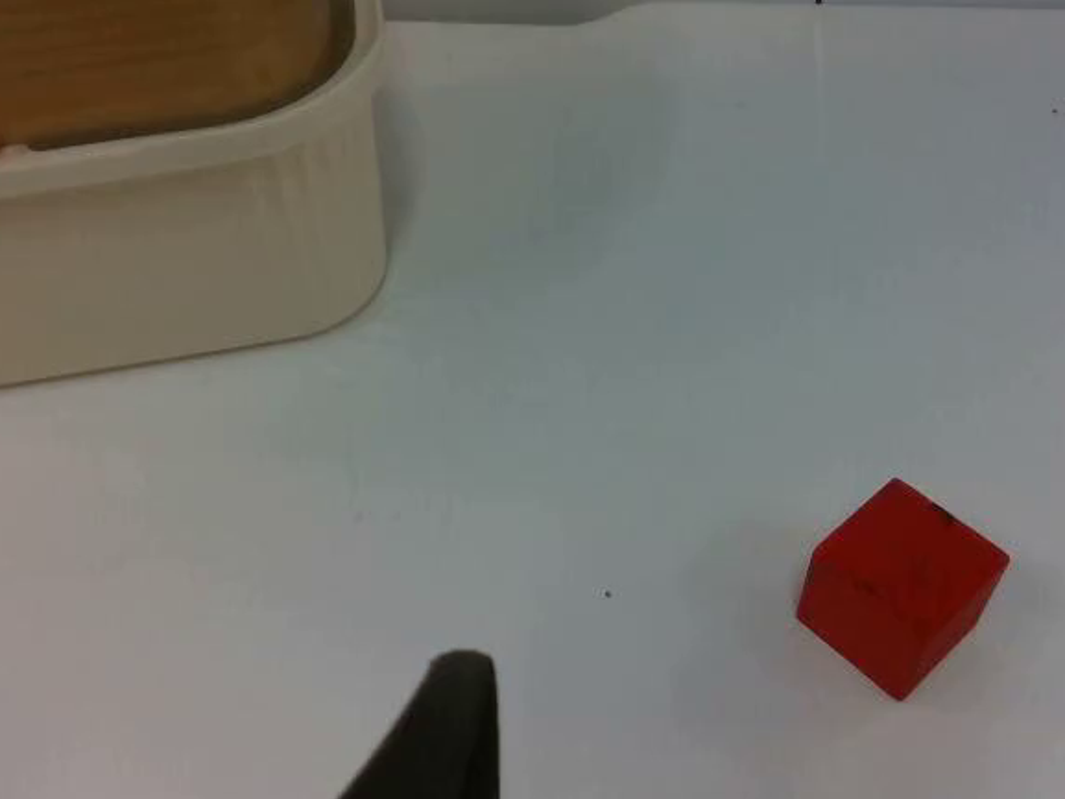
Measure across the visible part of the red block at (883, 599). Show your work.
Real span ≈ 6.7 cm
Edges: (838, 654), (953, 517)
Span in the image = √((953 - 838)² + (654 - 517)²) = 179 px
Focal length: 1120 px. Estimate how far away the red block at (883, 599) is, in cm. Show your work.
Distance from the camera = focal length · real span / span in the image = 1120 · 6.7 / 179 = 41.9 cm
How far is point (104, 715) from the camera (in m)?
0.43
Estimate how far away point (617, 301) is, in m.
0.56
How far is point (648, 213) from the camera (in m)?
0.61
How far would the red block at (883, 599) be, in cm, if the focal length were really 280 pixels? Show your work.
Distance from the camera = focal length · real span / span in the image = 280 · 6.7 / 179 = 10.5 cm
